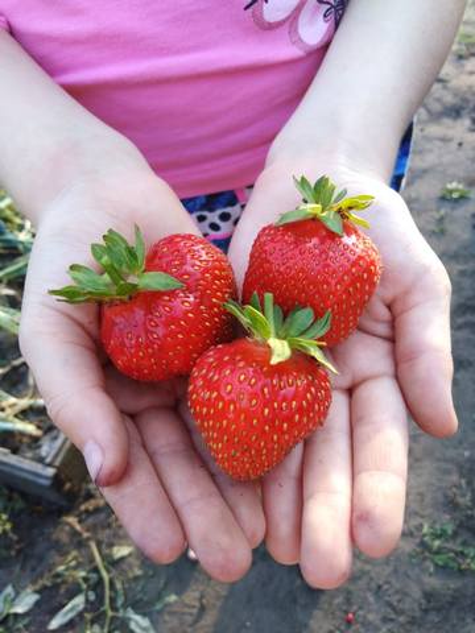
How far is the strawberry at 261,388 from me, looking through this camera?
290 mm

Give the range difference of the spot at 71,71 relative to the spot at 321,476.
60 mm

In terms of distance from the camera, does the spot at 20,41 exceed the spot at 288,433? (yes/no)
yes

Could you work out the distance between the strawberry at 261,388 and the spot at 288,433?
14 mm

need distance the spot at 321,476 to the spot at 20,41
172 mm

